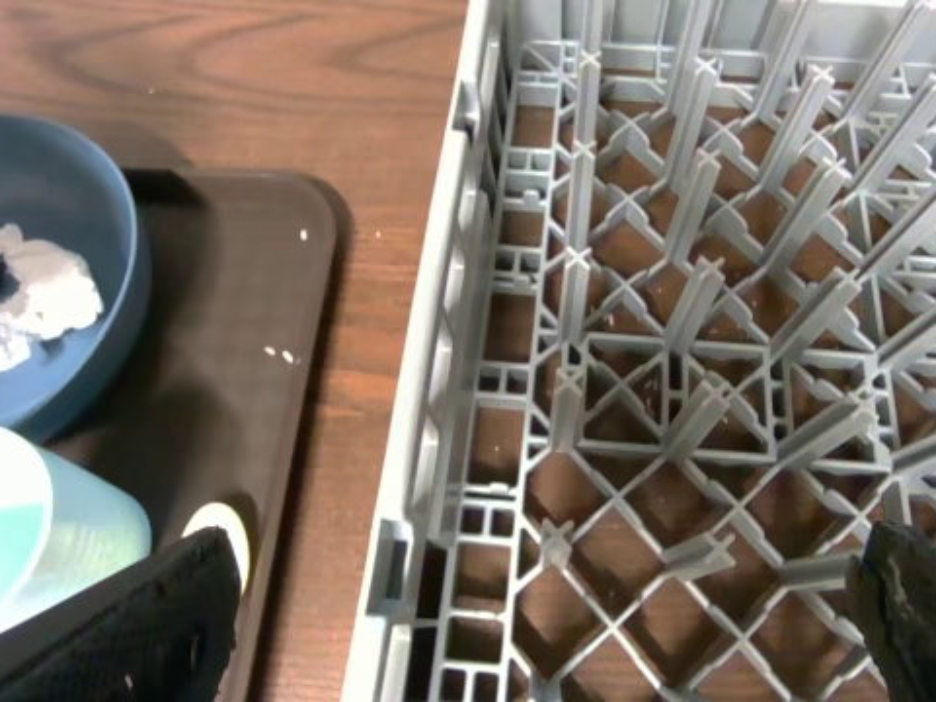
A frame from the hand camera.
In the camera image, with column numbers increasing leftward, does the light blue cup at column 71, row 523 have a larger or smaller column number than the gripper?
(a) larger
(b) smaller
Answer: (a) larger
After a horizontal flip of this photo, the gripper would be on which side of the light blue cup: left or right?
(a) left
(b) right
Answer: (a) left
